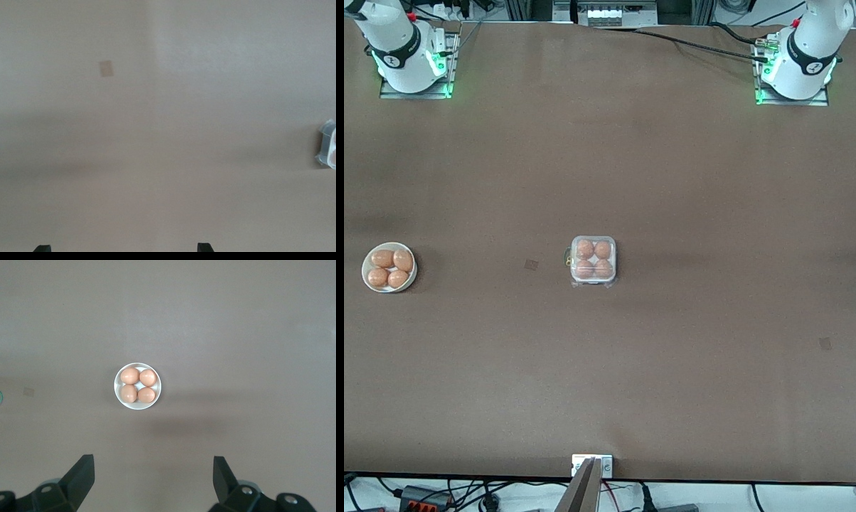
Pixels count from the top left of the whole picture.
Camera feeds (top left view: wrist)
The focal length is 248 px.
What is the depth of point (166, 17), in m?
0.466
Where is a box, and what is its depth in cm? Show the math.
Position in the image: (324, 146)
Edges: (329, 119), (329, 167)
Size in the image = 167 − 119 = 48 px
True size ≈ 10.7 cm
Distance = focal length × true size ÷ size in the image = 248 × 10.7 ÷ 48 = 55.3 cm
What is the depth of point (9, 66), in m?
0.476
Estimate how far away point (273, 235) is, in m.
0.627
